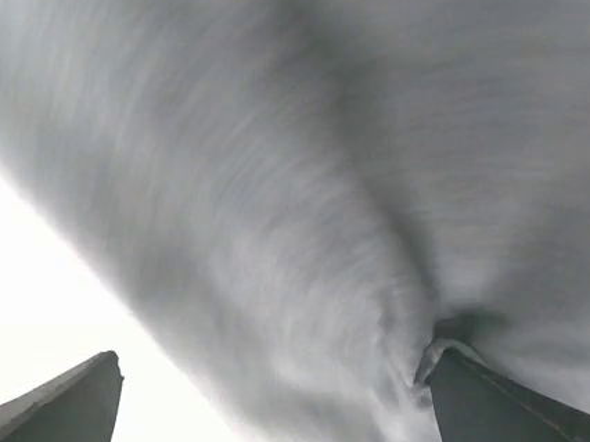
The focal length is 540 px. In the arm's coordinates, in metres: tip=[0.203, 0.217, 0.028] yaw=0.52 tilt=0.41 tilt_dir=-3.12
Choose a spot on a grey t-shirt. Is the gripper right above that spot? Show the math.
Grey t-shirt: pixel (312, 160)
Where the gripper would land: (292, 319)
Error right in the picture ≈ 0.004 m
Error up in the picture ≈ 0.052 m
Picture right, in the arm's axes = (cos(yaw), sin(yaw)) = (cos(0.52), sin(0.52)) = (0.868, 0.497)
Picture up, in the arm's axes = (-sin(yaw), cos(yaw)) = (-0.497, 0.868)
Move = error right × picture right + error up × picture up = 0.004 × (0.868, 0.497) + 0.052 × (-0.497, 0.868) = (-0.022, 0.047) m
Target = tip + move = (0.203, 0.217) + (-0.022, 0.047) = (0.181, 0.264) m
Distance to move = √((-0.022)² + 0.047²) = 0.052 m
Lined up (within 0.02 m)? 0.052 ≥ 0.02, so no
